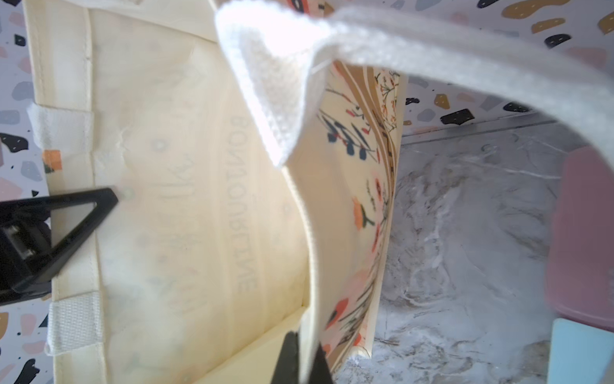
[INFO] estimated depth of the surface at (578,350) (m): 0.28
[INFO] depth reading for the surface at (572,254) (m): 0.34
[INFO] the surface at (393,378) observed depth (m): 0.39
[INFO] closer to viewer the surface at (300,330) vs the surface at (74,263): surface at (300,330)
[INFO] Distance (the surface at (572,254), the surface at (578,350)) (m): 0.11
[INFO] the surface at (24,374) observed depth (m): 0.48
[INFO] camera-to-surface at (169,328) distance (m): 0.24
